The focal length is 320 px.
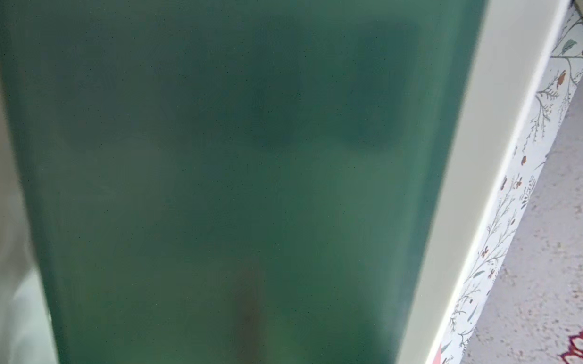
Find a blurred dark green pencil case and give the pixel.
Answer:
(220,169)

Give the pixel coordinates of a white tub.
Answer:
(485, 159)

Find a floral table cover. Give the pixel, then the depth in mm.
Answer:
(534, 143), 323 mm

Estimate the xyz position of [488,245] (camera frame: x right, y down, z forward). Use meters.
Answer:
(0.196, 0.063, 0.367)

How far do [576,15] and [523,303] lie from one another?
0.364m

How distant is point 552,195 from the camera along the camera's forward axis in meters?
0.442

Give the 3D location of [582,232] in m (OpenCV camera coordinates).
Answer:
(0.336, 0.060, 0.449)

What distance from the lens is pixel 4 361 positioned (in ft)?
0.262

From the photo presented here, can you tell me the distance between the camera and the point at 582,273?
45.8 cm

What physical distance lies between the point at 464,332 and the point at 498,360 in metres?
0.131

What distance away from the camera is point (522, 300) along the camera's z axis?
0.498m

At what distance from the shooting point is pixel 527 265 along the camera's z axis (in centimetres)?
48.5

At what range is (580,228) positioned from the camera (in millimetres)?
449

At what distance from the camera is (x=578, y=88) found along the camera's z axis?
340 mm

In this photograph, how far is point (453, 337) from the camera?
0.432 metres

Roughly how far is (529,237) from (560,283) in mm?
66
